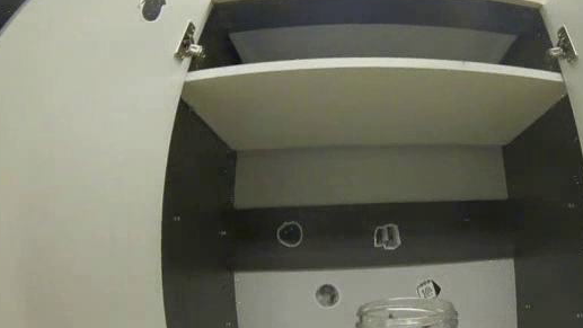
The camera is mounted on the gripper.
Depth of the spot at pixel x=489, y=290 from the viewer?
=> The spot at pixel x=489, y=290 sits about 48.4 cm away.
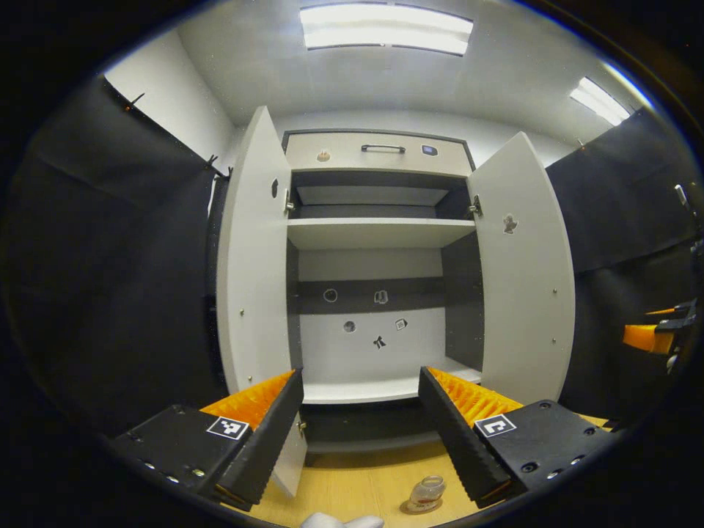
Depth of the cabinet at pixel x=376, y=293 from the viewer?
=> The cabinet at pixel x=376, y=293 sits about 70.5 cm away.
